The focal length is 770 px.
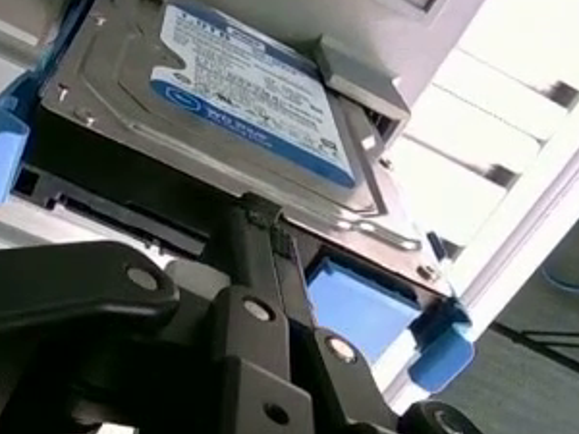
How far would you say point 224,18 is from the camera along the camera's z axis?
11.09 inches

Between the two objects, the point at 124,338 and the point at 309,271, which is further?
the point at 309,271

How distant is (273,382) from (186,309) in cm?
2.5

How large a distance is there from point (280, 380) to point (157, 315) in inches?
0.79

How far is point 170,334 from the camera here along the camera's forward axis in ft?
0.355

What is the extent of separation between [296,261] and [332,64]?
5.62 inches

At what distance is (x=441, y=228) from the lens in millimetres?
353

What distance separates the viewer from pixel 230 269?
0.138 meters

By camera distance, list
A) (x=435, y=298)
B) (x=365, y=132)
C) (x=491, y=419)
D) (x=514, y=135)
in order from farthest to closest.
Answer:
(x=491, y=419), (x=514, y=135), (x=365, y=132), (x=435, y=298)

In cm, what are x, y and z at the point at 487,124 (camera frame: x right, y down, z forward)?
(8.0, -3.7, 33.2)

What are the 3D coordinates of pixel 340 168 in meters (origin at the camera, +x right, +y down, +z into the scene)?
(0.013, -0.012, 0.207)

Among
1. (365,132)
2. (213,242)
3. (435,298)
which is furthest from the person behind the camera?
(365,132)

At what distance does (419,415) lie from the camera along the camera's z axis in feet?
0.388

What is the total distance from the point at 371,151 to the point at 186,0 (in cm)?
9.1

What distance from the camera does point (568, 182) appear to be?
351mm

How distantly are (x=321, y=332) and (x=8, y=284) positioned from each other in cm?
5.5

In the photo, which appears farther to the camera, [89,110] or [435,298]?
[435,298]

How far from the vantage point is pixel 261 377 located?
9.7 centimetres

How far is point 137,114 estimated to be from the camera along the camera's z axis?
0.168 m

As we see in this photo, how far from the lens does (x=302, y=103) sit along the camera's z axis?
0.239m

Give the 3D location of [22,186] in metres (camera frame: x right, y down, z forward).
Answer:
(-0.056, -0.007, 0.157)

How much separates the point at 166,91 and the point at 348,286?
0.065 m

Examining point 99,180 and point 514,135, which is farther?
point 514,135
